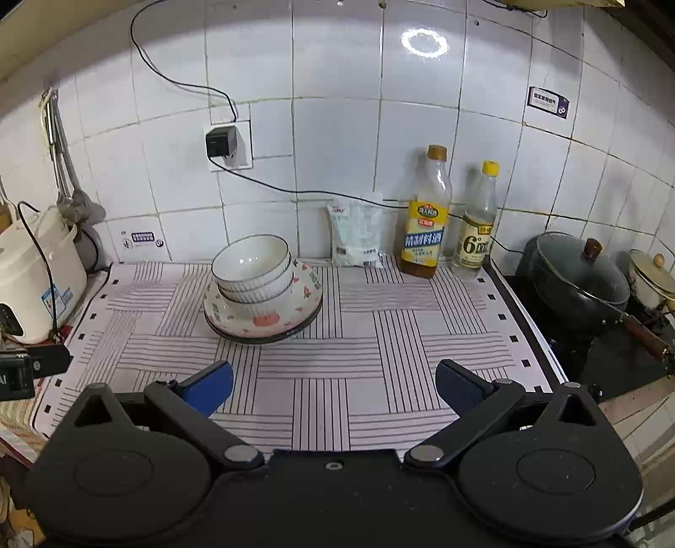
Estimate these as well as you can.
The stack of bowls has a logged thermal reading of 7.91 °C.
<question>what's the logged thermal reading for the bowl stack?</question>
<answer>7.91 °C</answer>
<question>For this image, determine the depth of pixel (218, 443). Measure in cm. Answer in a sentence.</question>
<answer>Judging by eye, pixel (218, 443) is 6.0 cm from the camera.</answer>
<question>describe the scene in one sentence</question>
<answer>A robot's two dark gripper arms reach toward a kitchen counter with a patterned cloth, stacked bowls on plates, two bottles and a white packet against a tiled wall, with a rice cooker on the left and pans on the right.</answer>
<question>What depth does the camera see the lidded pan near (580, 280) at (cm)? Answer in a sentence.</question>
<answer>Looking through the camera, the lidded pan near (580, 280) is about 48.0 cm away.</answer>
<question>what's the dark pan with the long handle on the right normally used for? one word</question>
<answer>Cooking</answer>
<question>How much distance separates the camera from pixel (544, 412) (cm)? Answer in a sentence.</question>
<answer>The picture puts pixel (544, 412) at a depth of 6.5 cm.</answer>
